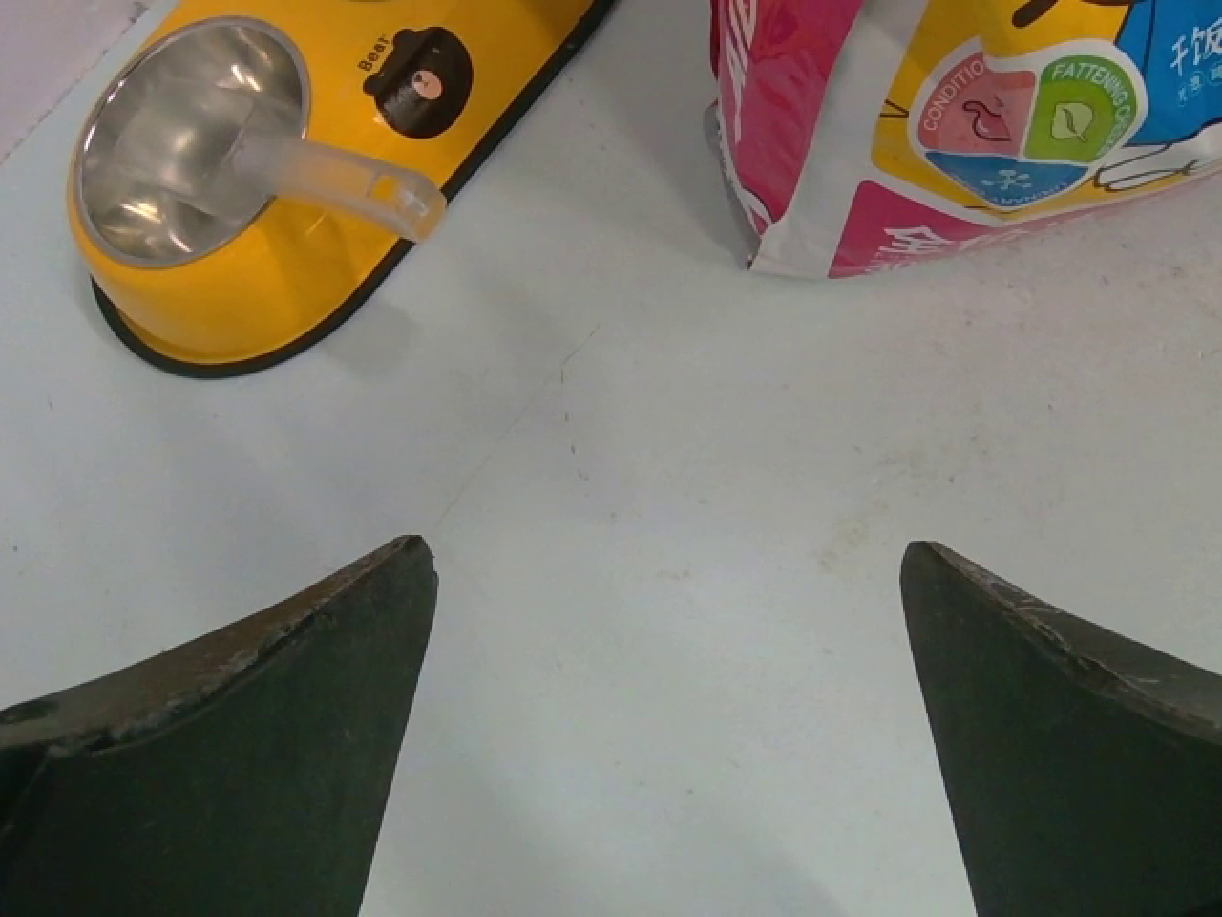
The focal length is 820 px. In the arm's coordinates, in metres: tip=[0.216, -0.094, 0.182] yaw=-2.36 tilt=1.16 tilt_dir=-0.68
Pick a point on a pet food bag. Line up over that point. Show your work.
Pet food bag: pixel (938, 125)
Where the gripper would land: (786, 624)
Gap right in the picture: about 0.062 m
Gap up in the picture: about 0.123 m
Picture right, in the arm's axes = (cos(yaw), sin(yaw)) = (cos(-2.36), sin(-2.36)) = (-0.710, -0.704)
Picture up, in the arm's axes = (-sin(yaw), cos(yaw)) = (0.704, -0.710)
Move = gap right * picture right + gap up * picture up = 0.062 * (-0.710, -0.704) + 0.123 * (0.704, -0.710) = (0.043, -0.131) m
New position = tip + move = (0.216, -0.094) + (0.043, -0.131) = (0.259, -0.225) m
Length of the move = sqrt(0.043^2 + (-0.131)^2) = 0.138 m
Lined up before moving (within 0.02 m)? 0.138 >= 0.02, so no
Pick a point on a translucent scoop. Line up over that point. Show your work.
Translucent scoop: pixel (209, 144)
Where the gripper would land: (786, 624)
Gap right in the picture: about -0.294 m
Gap up in the picture: about 0.258 m
Picture right, in the arm's axes = (cos(yaw), sin(yaw)) = (cos(-2.36), sin(-2.36)) = (-0.710, -0.704)
Picture up, in the arm's axes = (-sin(yaw), cos(yaw)) = (0.704, -0.710)
Move = gap right * picture right + gap up * picture up = -0.294 * (-0.710, -0.704) + 0.258 * (0.704, -0.710) = (0.390, 0.024) m
New position = tip + move = (0.216, -0.094) + (0.390, 0.024) = (0.606, -0.070) m
Length of the move = sqrt(0.390^2 + 0.024^2) = 0.391 m
Lined up before moving (within 0.02 m)? 0.391 >= 0.02, so no
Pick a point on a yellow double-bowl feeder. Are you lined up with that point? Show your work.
Yellow double-bowl feeder: pixel (298, 119)
Where the gripper would land: (786, 624)
Gap right in the picture: about -0.217 m
Gap up in the picture: about 0.240 m
Picture right, in the arm's axes = (cos(yaw), sin(yaw)) = (cos(-2.36), sin(-2.36)) = (-0.710, -0.704)
Picture up, in the arm's axes = (-sin(yaw), cos(yaw)) = (0.704, -0.710)
Move = gap right * picture right + gap up * picture up = -0.217 * (-0.710, -0.704) + 0.240 * (0.704, -0.710) = (0.323, -0.018) m
New position = tip + move = (0.216, -0.094) + (0.323, -0.018) = (0.539, -0.112) m
Length of the move = sqrt(0.323^2 + (-0.018)^2) = 0.324 m
Lined up (within 0.02 m)? 0.324 >= 0.02, so no
